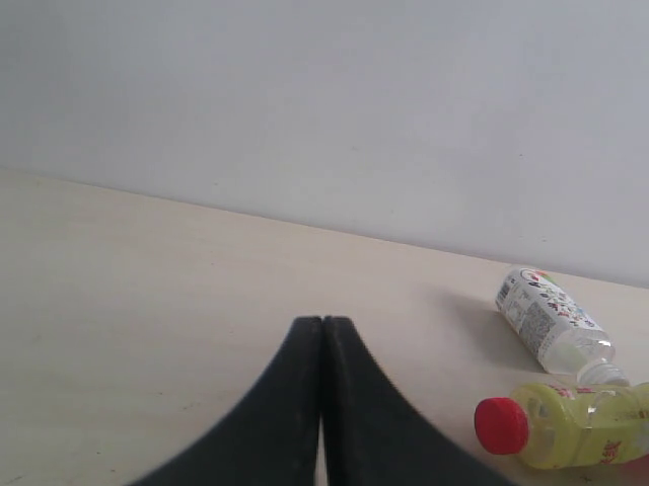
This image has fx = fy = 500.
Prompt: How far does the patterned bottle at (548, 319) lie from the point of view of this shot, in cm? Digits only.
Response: 51.1

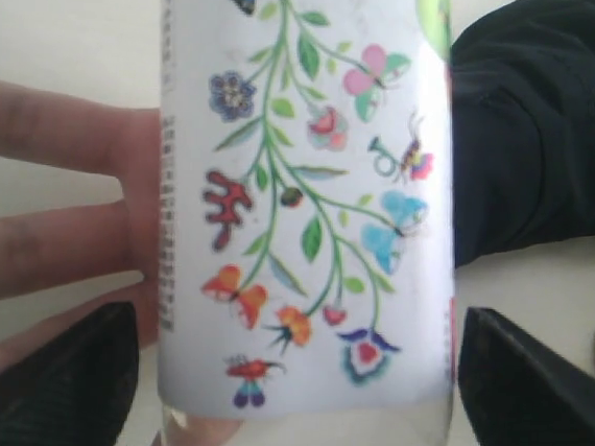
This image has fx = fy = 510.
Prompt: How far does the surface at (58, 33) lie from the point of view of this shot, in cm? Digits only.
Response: 20.4

